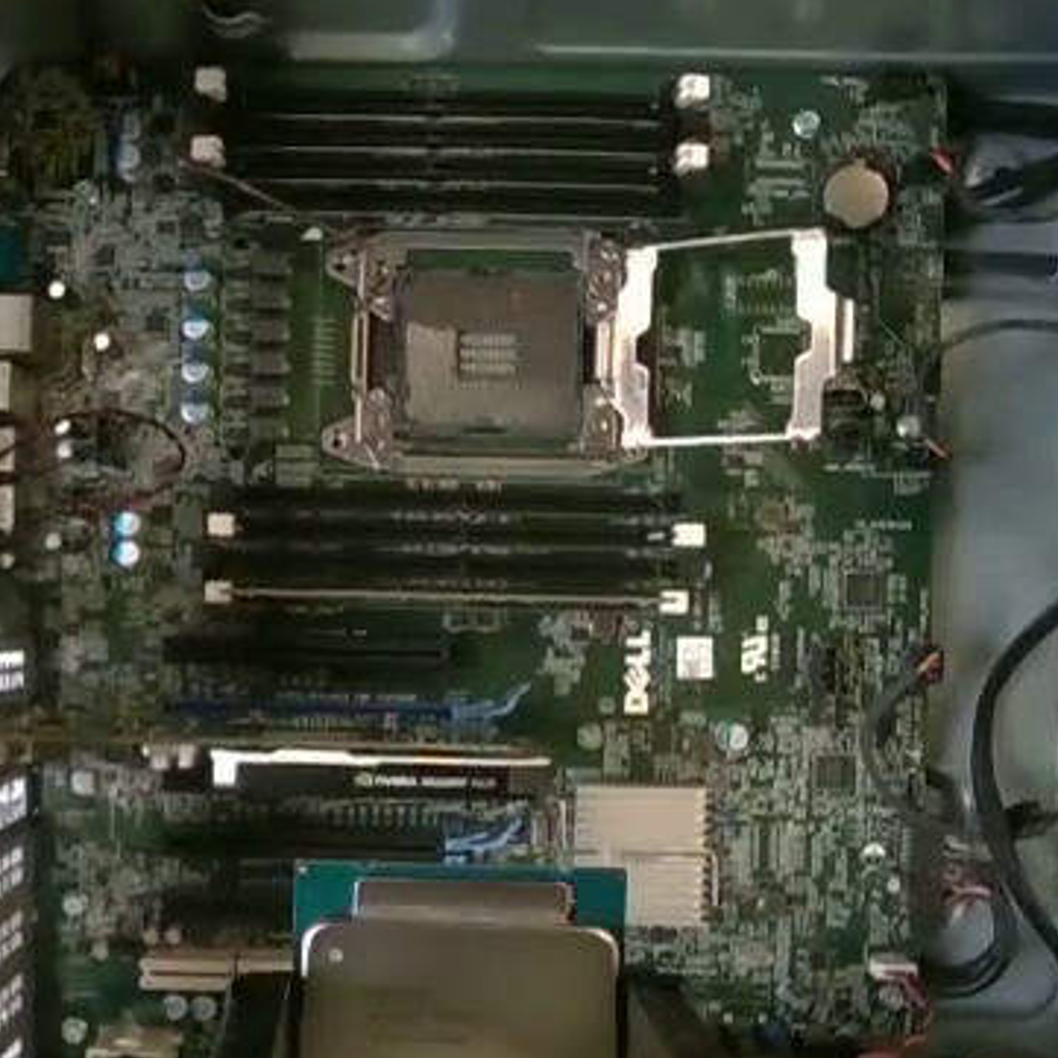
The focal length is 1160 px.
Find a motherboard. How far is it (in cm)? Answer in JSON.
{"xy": [467, 426], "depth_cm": 36.6}
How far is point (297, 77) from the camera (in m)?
0.364
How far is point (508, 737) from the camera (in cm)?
37.2
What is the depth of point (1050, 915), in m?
0.384
